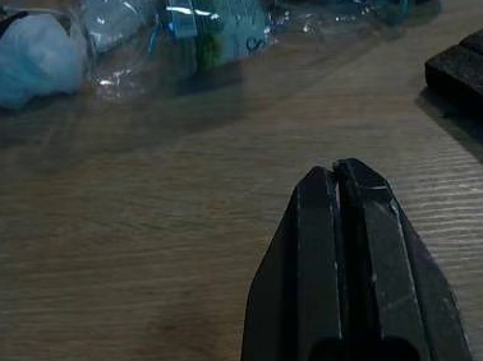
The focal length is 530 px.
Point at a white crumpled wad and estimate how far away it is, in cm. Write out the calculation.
Position in the image: (27, 60)
Endpoints: (19, 18), (40, 97)
Apparent span = √((40 − 19)² + (97 − 18)²) = 82 px
Real span ≈ 4.6 cm
Distance from the camera = focal length × real span ÷ apparent span = 530 × 4.6 ÷ 82 = 29.7 cm
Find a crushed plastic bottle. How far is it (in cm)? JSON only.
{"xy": [233, 21], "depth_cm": 28.0}
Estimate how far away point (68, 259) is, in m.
0.211
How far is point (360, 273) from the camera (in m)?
0.075
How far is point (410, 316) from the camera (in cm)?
6.7
